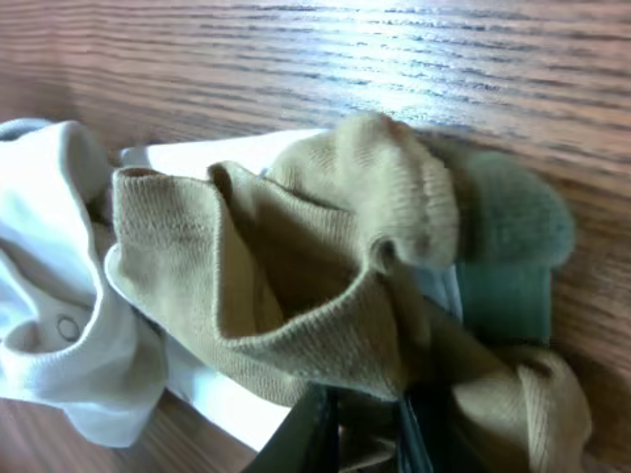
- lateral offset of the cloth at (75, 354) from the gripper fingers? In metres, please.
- left by 0.087 metres
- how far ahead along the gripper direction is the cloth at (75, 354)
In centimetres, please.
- around 2.4 centimetres
